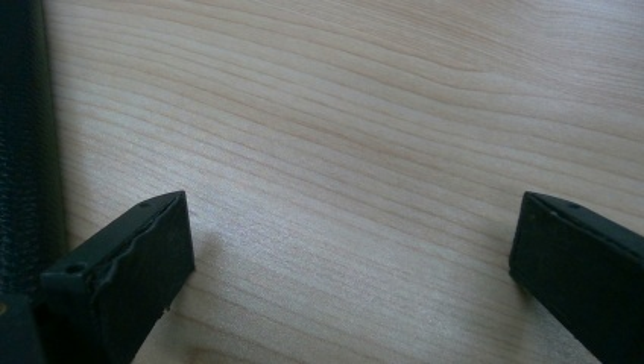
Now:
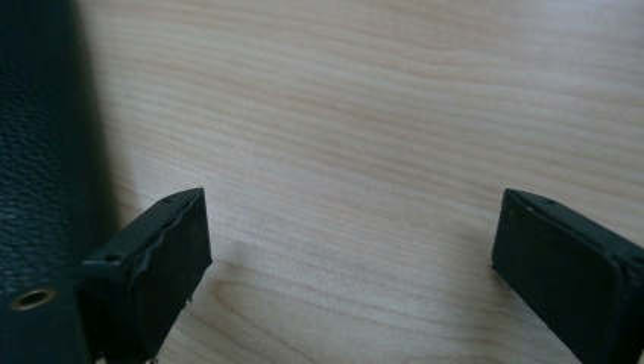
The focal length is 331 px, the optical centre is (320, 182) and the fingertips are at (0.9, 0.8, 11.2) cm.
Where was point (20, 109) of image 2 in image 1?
out of view
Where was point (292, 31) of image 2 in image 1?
[297, 38]
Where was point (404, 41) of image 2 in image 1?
[425, 58]
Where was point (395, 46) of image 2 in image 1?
[414, 63]
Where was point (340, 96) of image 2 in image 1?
[350, 121]
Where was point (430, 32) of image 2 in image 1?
[455, 49]
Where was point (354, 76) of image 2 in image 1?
[366, 98]
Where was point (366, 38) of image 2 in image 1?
[382, 52]
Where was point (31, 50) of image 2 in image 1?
out of view
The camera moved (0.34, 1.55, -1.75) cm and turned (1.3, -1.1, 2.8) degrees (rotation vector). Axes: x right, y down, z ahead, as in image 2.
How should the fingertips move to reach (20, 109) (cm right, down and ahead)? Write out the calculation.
Same point in image 1: out of view, so can't triangulate
Depth by eye ~ 11.2 cm
Right of the camera ~ -10.3 cm
Down from the camera ~ -2.5 cm
From the fingertips = (right, down, depth) - fingertips = (-10.3, -2.5, 11.2) - (0.9, 0.8, 11.2) = (-11.2, -3.3, 0.0) cm
Is that point where the fingertips would close? no
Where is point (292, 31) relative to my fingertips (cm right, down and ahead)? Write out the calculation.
Same point in image 1: (297, 38)
Lens distortion: small
Corrected for the turn = (297, 38) rotated by (-1.3, 1.1, -2.8) degrees = (297, 48)
Parallax in y = 48 - 31 = 17 px
Pixels from centre = 48 - 182 = -134 px
Depth = (focal length * move down - pixels from centre * move ahead) / parallax = (331 * 1.55 - (-134) * (-1.75)) / 17 = (513.05 - 234.5) / 17 = 278.55 / 17 = 16.4 cm
Right of the camera = (x - centre x) * depth / focal length = (292 - 320) * 16.4 / 331 = -1.4 cm
Down from the camera = (y - centre y) * depth / focal length = (31 - 182) * 16.4 / 331 = -7.5 cm
From the fingertips = (right, down, depth) - fingertips = (-1.4, -7.5, 16.4) - (0.9, 0.8, 11.2) = (-2.3, -8.3, 5.2) cm
Is that point where the fingertips would close? no
